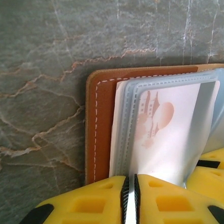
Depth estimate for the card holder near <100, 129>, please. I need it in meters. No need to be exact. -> 0.08 m
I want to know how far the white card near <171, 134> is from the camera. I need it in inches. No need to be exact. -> 4 in
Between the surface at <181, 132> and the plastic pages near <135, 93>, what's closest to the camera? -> the plastic pages near <135, 93>
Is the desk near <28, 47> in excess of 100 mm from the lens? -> no
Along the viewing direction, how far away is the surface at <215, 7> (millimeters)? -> 92 mm
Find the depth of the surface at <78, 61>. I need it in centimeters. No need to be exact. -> 7 cm
